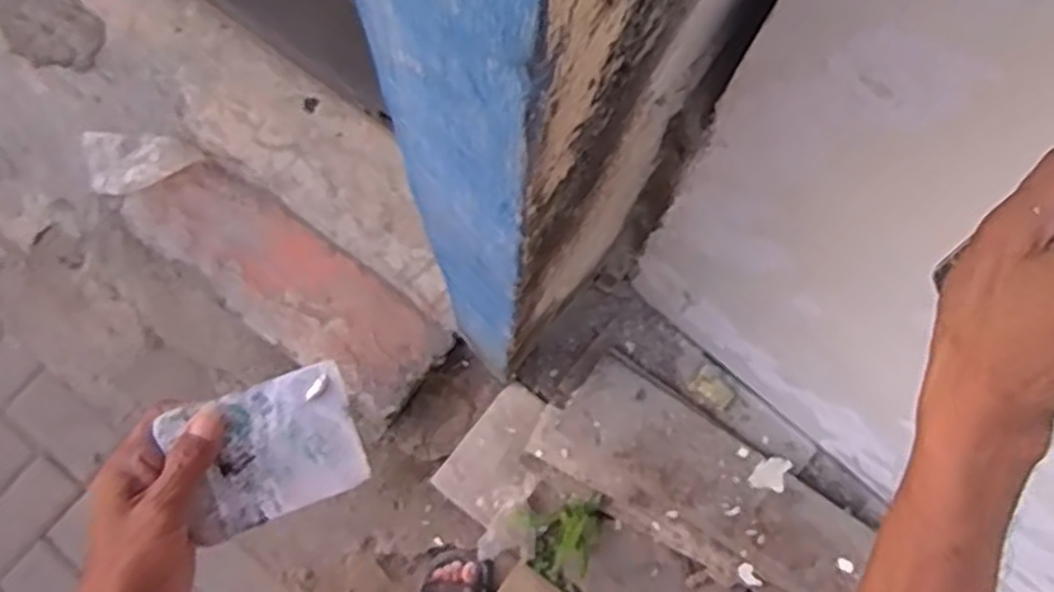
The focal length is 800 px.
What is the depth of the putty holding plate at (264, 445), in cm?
47.9
